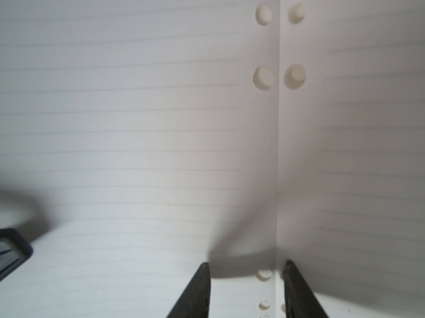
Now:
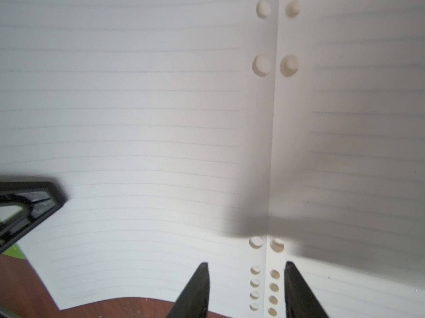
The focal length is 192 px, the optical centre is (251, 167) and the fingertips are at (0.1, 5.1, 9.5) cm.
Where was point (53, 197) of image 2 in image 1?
[16, 247]
